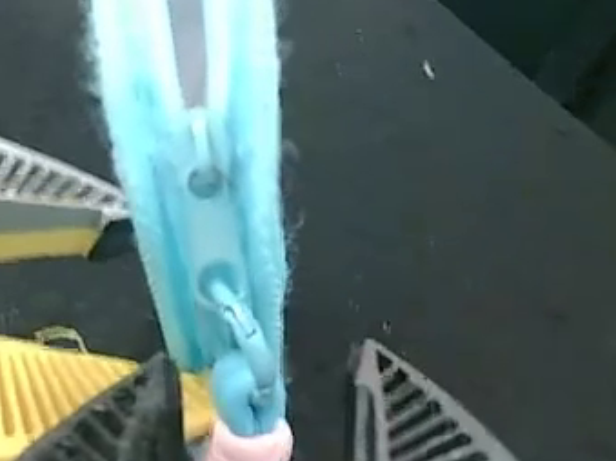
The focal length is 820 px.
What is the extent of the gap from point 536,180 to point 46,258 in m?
0.245

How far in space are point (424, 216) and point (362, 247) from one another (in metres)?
0.039

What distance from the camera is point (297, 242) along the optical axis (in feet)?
1.169

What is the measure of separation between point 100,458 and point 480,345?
0.890 ft

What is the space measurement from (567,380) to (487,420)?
4.6 cm

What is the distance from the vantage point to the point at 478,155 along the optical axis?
0.423 metres

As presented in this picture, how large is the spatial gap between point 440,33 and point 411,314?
0.192 metres

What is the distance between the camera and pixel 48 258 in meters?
0.312

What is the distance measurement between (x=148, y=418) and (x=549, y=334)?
0.286 metres

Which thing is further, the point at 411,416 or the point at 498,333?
the point at 498,333

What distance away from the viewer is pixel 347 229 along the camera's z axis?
0.369 meters

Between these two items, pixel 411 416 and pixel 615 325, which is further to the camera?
pixel 615 325

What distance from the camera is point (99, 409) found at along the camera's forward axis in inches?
4.44

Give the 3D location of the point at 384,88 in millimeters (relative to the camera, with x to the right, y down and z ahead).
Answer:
(39, -73, 431)

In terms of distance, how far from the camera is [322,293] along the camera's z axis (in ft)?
1.133

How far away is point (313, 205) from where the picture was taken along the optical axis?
37.1cm

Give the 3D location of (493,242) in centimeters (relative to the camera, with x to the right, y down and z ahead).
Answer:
(8.6, 0.6, 39.1)

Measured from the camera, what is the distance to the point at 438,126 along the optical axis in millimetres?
427

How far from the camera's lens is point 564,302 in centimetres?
38.2

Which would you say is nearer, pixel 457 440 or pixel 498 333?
pixel 457 440

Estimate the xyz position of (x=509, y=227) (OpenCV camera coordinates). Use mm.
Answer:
(95, -1, 399)
